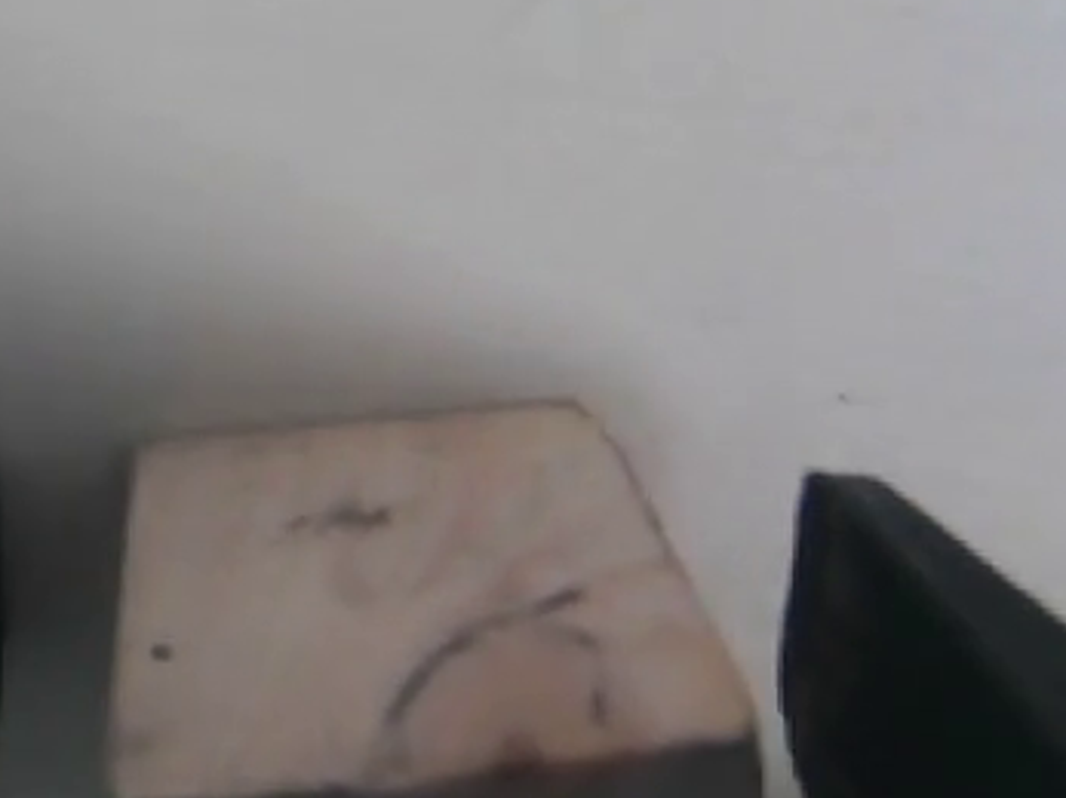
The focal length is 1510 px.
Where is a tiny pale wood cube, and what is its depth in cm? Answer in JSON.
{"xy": [434, 735], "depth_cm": 9.0}
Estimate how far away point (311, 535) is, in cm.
10.9
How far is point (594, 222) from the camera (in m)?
0.122
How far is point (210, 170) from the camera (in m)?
0.115
